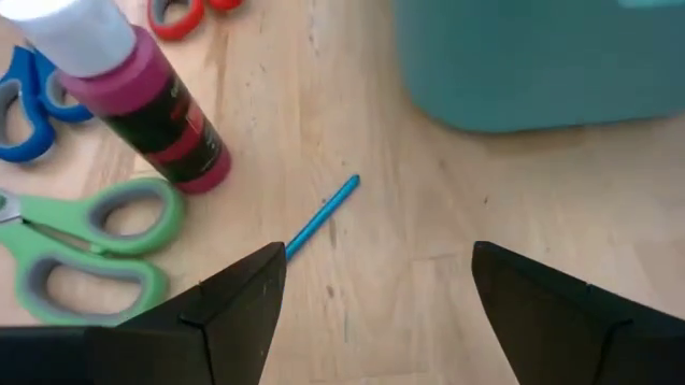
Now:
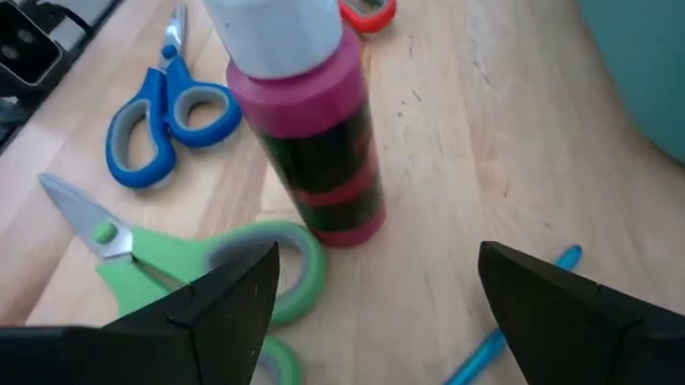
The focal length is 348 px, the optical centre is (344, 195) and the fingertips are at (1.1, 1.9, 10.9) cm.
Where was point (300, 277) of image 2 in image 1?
[158, 219]
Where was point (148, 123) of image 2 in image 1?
[22, 103]
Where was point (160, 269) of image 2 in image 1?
[52, 227]
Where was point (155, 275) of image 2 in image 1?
[46, 232]
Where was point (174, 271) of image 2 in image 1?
[63, 227]
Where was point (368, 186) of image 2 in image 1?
[197, 145]
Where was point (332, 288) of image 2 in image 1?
[190, 224]
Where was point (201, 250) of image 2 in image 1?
[83, 207]
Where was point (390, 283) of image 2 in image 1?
[232, 215]
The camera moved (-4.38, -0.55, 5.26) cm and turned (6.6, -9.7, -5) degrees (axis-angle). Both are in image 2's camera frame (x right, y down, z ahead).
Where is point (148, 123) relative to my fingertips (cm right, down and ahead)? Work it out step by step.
Same point in image 1: (22, 103)
Lens distortion: small, but the parallax is too slight for a reliable depth
Depth ≈ 18.9 cm
Right of the camera = (x − centre x) × depth / focal length = (148 − 344) × 18.9 / 348 = -10.6 cm
Down from the camera = (y − centre y) × depth / focal length = (123 − 195) × 18.9 / 348 = -3.9 cm
Offset = (right, down, depth) − fingertips = (-10.6, -3.9, 18.9) − (1.1, 1.9, 10.9) = (-11.7, -5.8, 8.0) cm
If I closed now, would that point be between the fingertips? no
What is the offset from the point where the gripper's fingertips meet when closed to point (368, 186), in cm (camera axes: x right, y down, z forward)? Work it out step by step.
Same point in image 1: (197, 145)
Lens distortion: small
Without the rotation = (197, 145) rotated by (-6.6, 9.7, 5) degrees = (266, 178)
Parallax in x = 266 − 368 = -102 px
Pixels from centre = 266 − 344 = -78 px
Depth = (focal length × move right − pixels from centre × move ahead) / parallax = (348 × (-4.38) − (-78) × 5.26) / (-102) = (-1524.24 − (-410.28)) / (-102) = -1113.96 / (-102) = 10.9 cm
Right of the camera = (x − centre x) × depth / focal length = (368 − 344) × 10.9 / 348 = 0.8 cm
Down from the camera = (y − centre y) × depth / focal length = (186 − 195) × 10.9 / 348 = -0.3 cm
Offset = (right, down, depth) − fingertips = (0.8, -0.3, 10.9) − (1.1, 1.9, 10.9) = (-0.3, -2.2, 0.0) cm
If I closed now, would that point be between the fingertips? no
